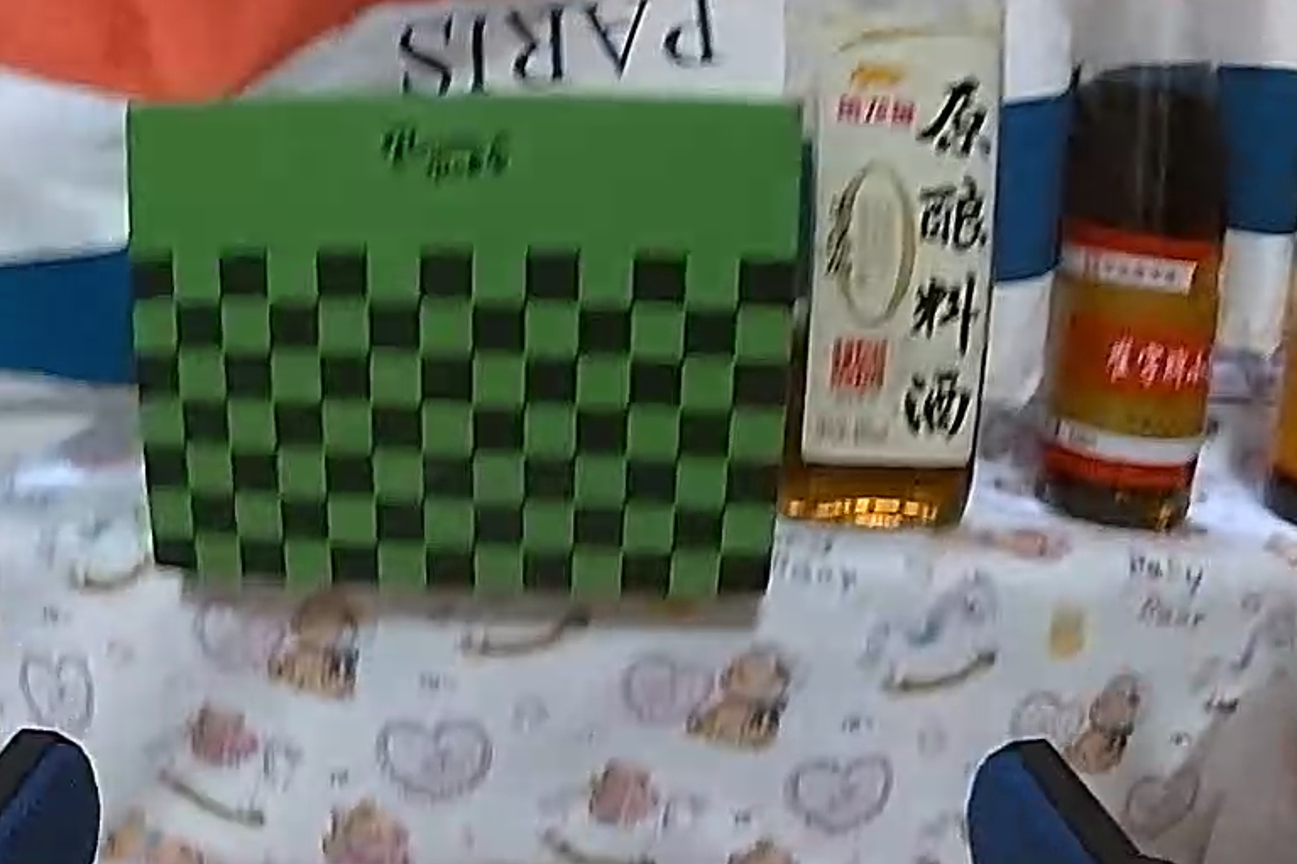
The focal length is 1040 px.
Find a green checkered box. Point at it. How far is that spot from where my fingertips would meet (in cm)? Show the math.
Where the fingertips would meet: at (523, 711), depth ≈ 13.1 cm
Green checkered box: at (465, 345), depth ≈ 25.7 cm
Forward = object depth - fingertip depth = 25.7 - 13.1 = 12.6 cm
Right of the fingertips ≈ -1.4 cm
Down from the fingertips ≈ -5.8 cm
Total distance = sqrt(forward^2 + right^2 + down^2) = sqrt(12.6^2 + (-1.4)^2 + (-5.8)^2) = 13.9 cm
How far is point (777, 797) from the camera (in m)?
0.315
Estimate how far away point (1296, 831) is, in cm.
22.7
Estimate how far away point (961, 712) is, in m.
0.304
